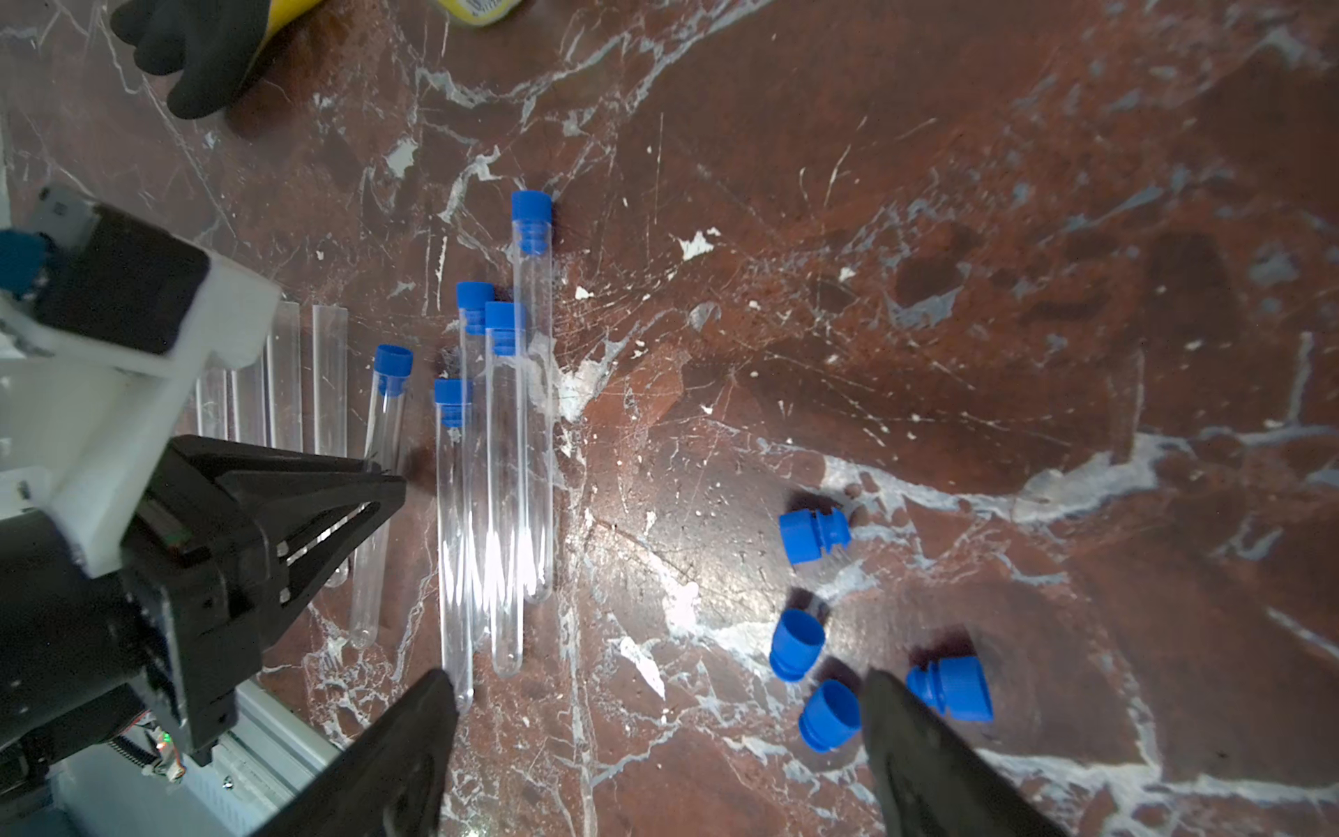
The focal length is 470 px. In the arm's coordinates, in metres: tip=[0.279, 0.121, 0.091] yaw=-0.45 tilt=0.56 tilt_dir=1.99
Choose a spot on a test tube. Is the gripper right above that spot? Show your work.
Test tube: at (448, 390)
Going straight down, the gripper lands at: (756, 545)
Offset right in the picture ≈ -0.137 m
Offset up in the picture ≈ 0.048 m
Picture right, in the arm's axes = (cos(yaw), sin(yaw)) = (cos(-0.45), sin(-0.45)) = (0.900, -0.435)
Picture up, in the arm's axes = (-sin(yaw), cos(yaw)) = (0.435, 0.900)
Move = offset right · picture right + offset up · picture up = -0.137 · (0.900, -0.435) + 0.048 · (0.435, 0.900) = (-0.102, 0.103) m
New position = tip + move = (0.279, 0.121) + (-0.102, 0.103) = (0.177, 0.224) m
Length of the move = √((-0.102)² + 0.103²) = 0.145 m
Lined up (within 0.02 m)? 0.145 ≥ 0.02, so no
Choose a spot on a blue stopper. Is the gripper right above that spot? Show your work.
Blue stopper: at (830, 719)
Going straight down, the gripper lands at: (756, 545)
Offset right in the picture ≈ 0.028 m
Offset up in the picture ≈ -0.045 m
Picture right, in the arm's axes = (cos(yaw), sin(yaw)) = (cos(-0.45), sin(-0.45)) = (0.900, -0.435)
Picture up, in the arm's axes = (-sin(yaw), cos(yaw)) = (0.435, 0.900)
Move = offset right · picture right + offset up · picture up = 0.028 · (0.900, -0.435) + (-0.045) · (0.435, 0.900) = (0.006, -0.053) m
New position = tip + move = (0.279, 0.121) + (0.006, -0.053) = (0.285, 0.068) m
Length of the move = √(0.006² + (-0.053)²) = 0.053 m
Lined up (within 0.02 m)? 0.053 ≥ 0.02, so no
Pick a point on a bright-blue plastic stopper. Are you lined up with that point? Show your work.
Bright-blue plastic stopper: at (811, 530)
Going straight down, the gripper lands at: (756, 545)
Offset right in the picture ≈ 0.019 m
Offset up in the picture ≈ 0.013 m
Picture right, in the arm's axes = (cos(yaw), sin(yaw)) = (cos(-0.45), sin(-0.45)) = (0.900, -0.435)
Picture up, in the arm's axes = (-sin(yaw), cos(yaw)) = (0.435, 0.900)
Move = offset right · picture right + offset up · picture up = 0.019 · (0.900, -0.435) + 0.013 · (0.435, 0.900) = (0.023, 0.003) m
New position = tip + move = (0.279, 0.121) + (0.023, 0.003) = (0.302, 0.124) m
Length of the move = √(0.023² + 0.003²) = 0.023 m
Lined up (within 0.02 m)? 0.023 ≥ 0.02, so no
